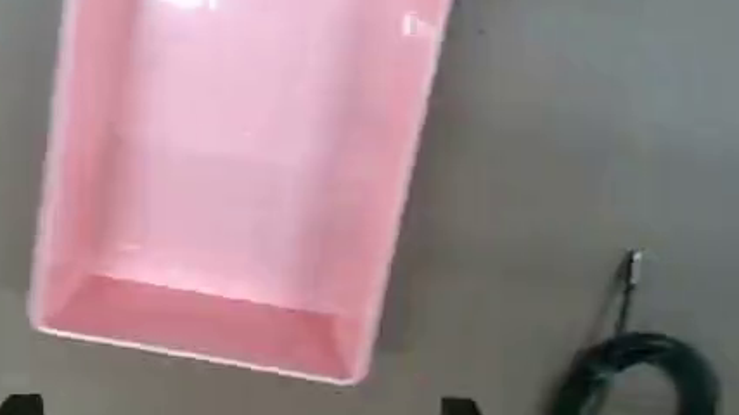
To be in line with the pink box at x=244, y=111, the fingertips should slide 3 cm left.
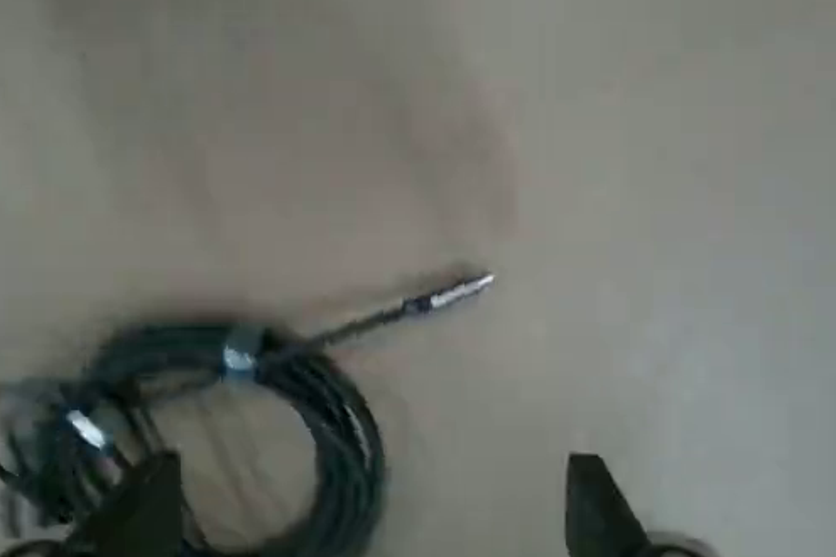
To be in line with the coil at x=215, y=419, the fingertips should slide 8 cm left.
